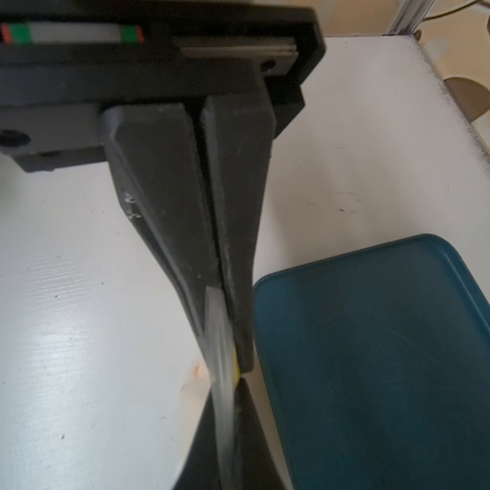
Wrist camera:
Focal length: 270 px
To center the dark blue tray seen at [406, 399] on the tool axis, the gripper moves one hundred seventy-seven millimetres right and one hundred sixty millimetres down.
